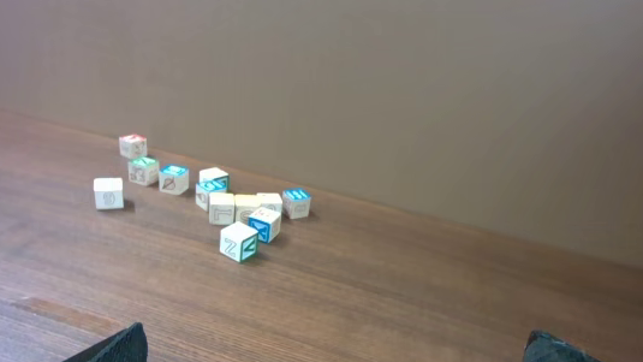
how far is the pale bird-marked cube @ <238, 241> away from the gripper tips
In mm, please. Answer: 341 mm
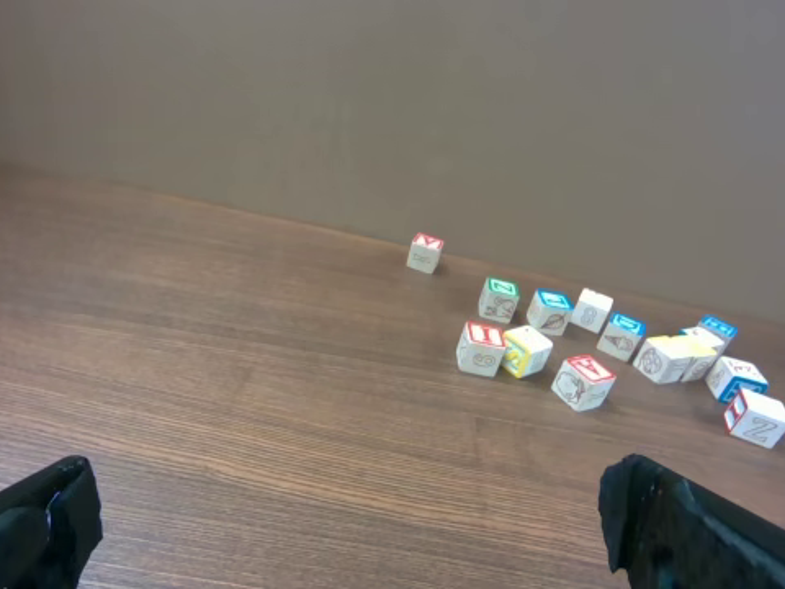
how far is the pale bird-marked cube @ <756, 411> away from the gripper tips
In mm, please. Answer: 444 mm
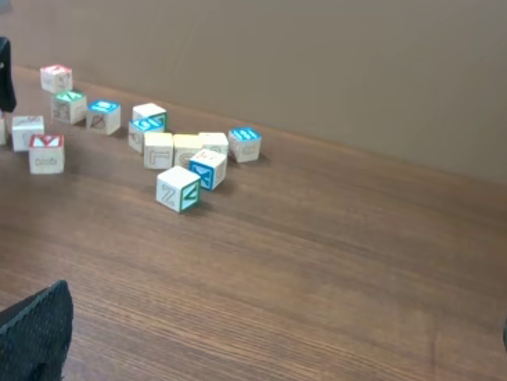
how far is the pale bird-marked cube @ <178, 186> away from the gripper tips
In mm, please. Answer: 342 mm
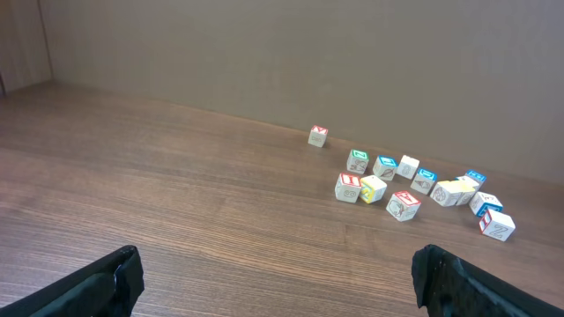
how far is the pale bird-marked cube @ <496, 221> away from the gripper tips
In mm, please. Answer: 444 mm
